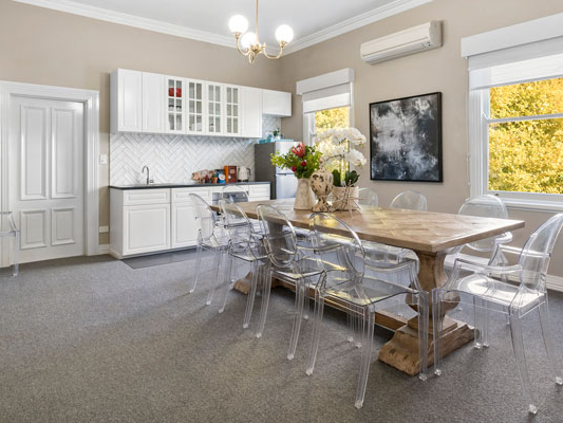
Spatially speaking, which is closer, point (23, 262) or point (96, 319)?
point (96, 319)

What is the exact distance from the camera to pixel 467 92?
4406 millimetres

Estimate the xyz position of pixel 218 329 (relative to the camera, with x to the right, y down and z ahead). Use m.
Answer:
(-0.44, 0.83, 3.01)

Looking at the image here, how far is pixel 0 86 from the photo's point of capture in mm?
4787

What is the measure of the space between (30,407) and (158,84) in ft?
14.3

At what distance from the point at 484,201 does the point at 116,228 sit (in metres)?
4.21

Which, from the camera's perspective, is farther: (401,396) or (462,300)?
(462,300)

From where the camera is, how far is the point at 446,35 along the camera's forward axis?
4544 millimetres

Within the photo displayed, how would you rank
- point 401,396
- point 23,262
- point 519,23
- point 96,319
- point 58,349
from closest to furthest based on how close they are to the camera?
point 401,396 → point 58,349 → point 96,319 → point 519,23 → point 23,262

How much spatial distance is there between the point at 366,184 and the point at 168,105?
2806mm

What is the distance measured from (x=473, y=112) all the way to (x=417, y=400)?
3.29 meters

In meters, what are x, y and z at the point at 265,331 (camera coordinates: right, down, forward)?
(-0.11, 0.83, 2.96)

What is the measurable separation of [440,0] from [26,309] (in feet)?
16.4

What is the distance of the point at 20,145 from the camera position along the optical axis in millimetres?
5028

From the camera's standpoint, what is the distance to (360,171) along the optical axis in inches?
225

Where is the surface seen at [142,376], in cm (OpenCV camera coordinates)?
(-76, 90, 235)

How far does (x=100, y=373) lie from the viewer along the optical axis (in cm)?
239

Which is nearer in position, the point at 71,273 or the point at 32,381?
the point at 32,381

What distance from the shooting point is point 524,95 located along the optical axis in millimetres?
4085

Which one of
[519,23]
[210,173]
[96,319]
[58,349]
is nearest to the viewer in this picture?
[58,349]

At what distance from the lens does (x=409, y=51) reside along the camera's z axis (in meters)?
4.82

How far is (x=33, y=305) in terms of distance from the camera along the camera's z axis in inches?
140

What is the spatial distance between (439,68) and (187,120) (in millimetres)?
3241
